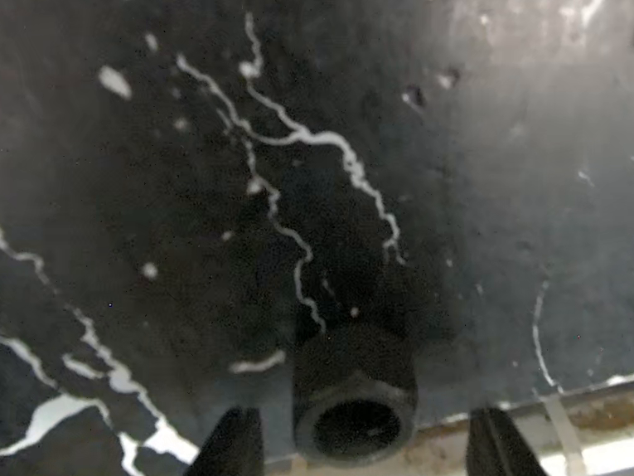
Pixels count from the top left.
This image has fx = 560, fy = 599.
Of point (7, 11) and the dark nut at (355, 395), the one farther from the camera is the dark nut at (355, 395).
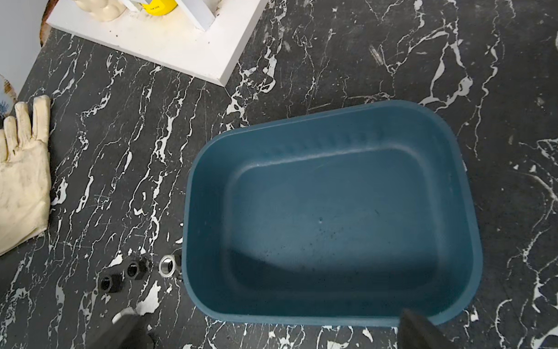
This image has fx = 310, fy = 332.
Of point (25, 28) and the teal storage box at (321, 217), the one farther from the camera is point (25, 28).
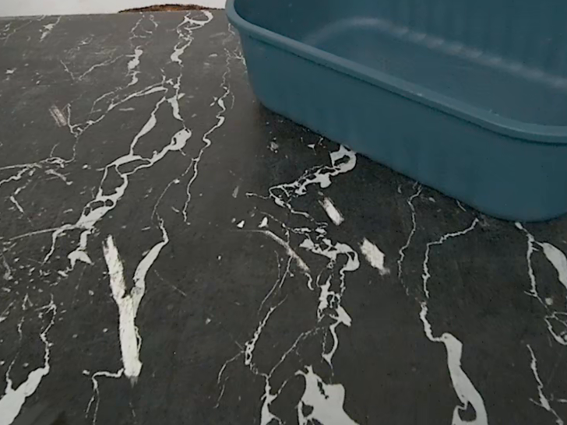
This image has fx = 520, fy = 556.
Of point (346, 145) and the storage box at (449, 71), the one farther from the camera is the storage box at (449, 71).
